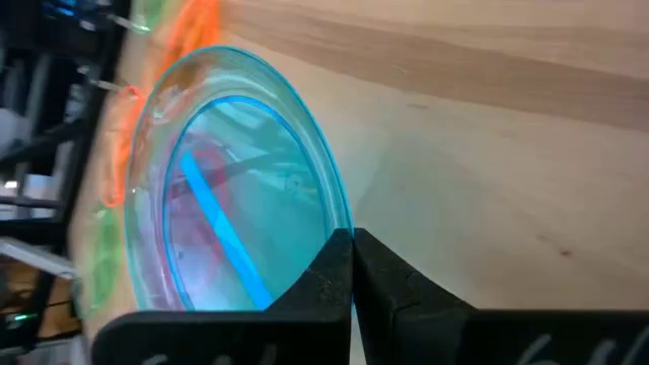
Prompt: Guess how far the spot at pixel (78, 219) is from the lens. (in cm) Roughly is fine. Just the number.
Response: 59

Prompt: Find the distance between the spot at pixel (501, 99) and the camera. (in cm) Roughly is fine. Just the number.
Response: 13

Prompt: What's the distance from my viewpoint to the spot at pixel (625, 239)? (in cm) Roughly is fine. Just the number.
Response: 10

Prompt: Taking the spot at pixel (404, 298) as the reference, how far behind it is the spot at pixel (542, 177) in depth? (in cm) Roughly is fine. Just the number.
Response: 5

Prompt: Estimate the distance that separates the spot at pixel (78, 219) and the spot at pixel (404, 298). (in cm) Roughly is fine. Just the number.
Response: 69

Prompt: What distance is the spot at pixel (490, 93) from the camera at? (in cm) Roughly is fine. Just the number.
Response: 13

